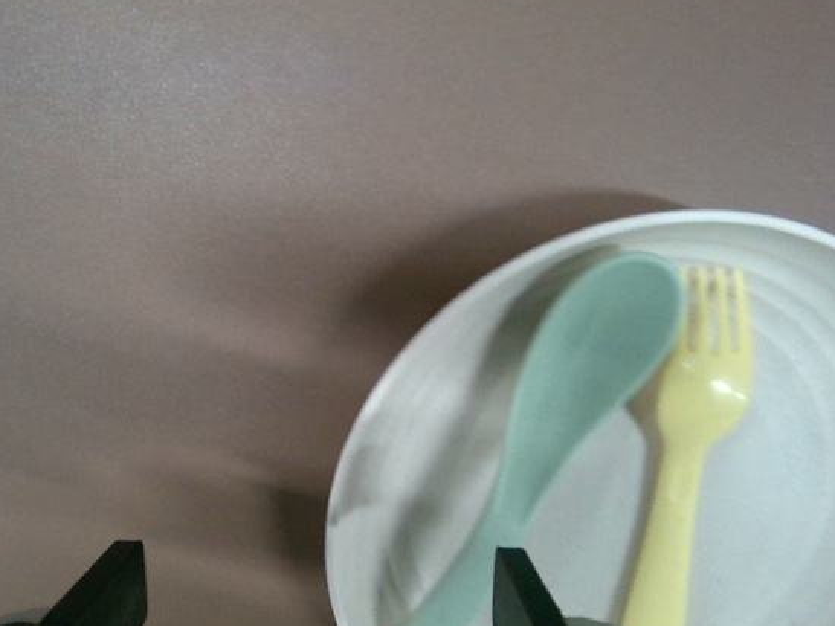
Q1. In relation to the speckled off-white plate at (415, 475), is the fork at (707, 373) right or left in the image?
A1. right

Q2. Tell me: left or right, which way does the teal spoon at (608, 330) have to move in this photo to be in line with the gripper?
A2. left

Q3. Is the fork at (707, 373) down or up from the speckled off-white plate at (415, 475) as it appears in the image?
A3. up

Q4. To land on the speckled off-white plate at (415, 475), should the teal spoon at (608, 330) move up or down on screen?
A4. down

